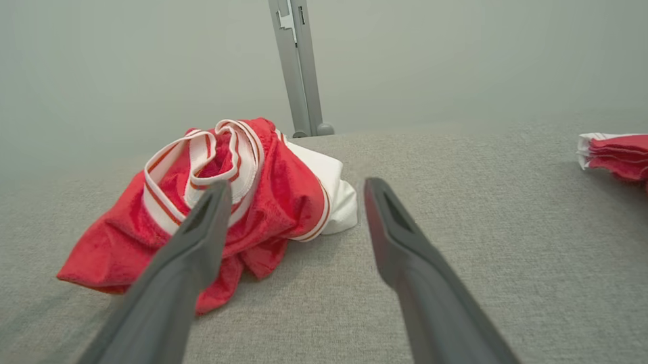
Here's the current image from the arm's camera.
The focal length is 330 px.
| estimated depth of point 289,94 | 0.748 m. |
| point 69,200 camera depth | 0.389 m. |
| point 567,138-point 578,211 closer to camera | Point 578,211. |
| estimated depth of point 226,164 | 0.205 m. |
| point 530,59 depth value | 0.696 m. |
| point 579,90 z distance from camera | 0.727 m. |
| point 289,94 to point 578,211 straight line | 0.587 m. |
